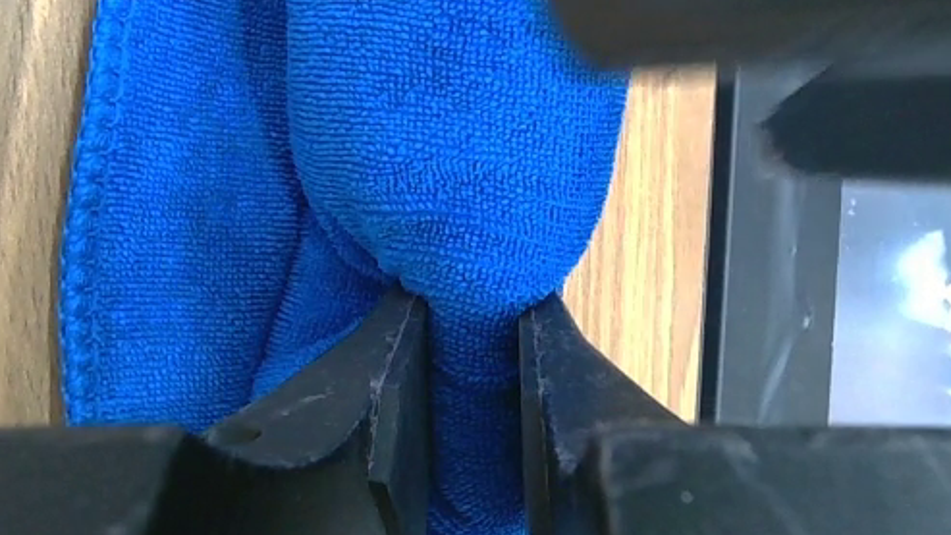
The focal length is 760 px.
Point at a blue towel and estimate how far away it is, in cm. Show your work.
Pixel: (340, 103)
Edge pixels: (75, 160), (580, 249)
Size in the image = sqrt((580 - 75)^2 + (249 - 160)^2) = 513 px
Real size: about 8.2 cm
Distance = focal length * real size / size in the image = 760 * 8.2 / 513 = 12.1 cm
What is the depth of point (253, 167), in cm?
14.3
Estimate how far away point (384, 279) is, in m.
0.137
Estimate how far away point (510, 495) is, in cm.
12.2
